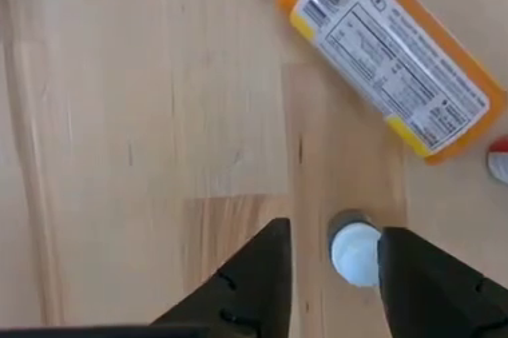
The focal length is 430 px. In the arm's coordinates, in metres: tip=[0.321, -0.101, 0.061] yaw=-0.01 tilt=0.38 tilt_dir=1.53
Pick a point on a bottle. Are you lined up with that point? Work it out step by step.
Bottle: at (396, 54)
Going straight down, the gripper lands at: (331, 226)
Gap right in the image ≈ 0.018 m
Gap up in the image ≈ 0.052 m
Image right, in the arm's axes = (cos(yaw), sin(yaw)) = (cos(-0.01), sin(-0.01)) = (1.000, -0.010)
Image up, in the arm's axes = (-sin(yaw), cos(yaw)) = (0.010, 1.000)
Move = gap right × image right + gap up × image up = 0.018 × (1.000, -0.010) + 0.052 × (0.010, 1.000) = (0.019, 0.052) m
New position = tip + move = (0.321, -0.101) + (0.019, 0.052) = (0.340, -0.049) m
Distance to move = √(0.019² + 0.052²) = 0.055 m
Lined up (within 0.02 m)? 0.055 ≥ 0.02, so no
